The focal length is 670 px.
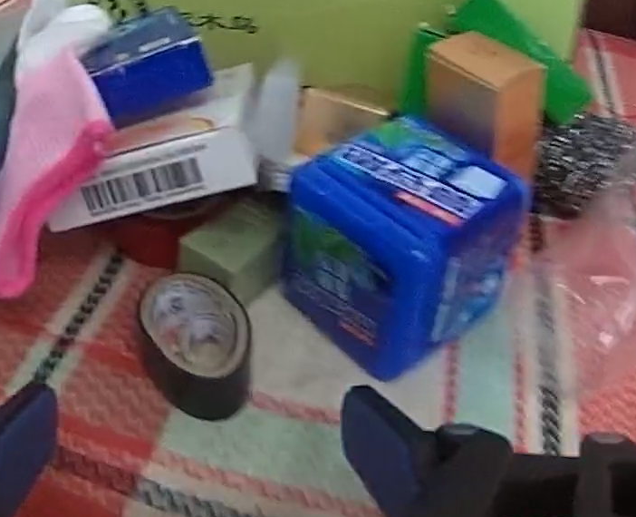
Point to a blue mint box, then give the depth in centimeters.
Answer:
(404, 243), 17.4 centimeters

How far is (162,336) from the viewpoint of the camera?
7.17 inches

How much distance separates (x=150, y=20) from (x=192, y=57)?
35 millimetres

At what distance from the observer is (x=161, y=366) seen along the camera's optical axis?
0.590ft

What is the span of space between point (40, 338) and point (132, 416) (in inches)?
1.73

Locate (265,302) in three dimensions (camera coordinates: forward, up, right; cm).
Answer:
(22.4, -1.5, -1.7)

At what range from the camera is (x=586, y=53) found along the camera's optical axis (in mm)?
388

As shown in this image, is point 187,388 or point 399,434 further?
point 187,388

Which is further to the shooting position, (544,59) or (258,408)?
(544,59)

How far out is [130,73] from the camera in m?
0.204

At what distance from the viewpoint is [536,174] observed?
262 mm

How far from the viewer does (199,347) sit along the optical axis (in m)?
0.181

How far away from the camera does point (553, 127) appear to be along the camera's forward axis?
25.6 centimetres

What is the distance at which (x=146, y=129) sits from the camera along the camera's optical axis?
0.655ft

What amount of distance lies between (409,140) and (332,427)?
0.090 m

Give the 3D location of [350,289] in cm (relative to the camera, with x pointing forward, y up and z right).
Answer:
(19.3, -0.9, 0.9)

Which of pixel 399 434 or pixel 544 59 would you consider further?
pixel 544 59

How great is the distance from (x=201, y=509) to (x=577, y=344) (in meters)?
0.123

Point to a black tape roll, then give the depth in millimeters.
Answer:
[196,347], 181 millimeters
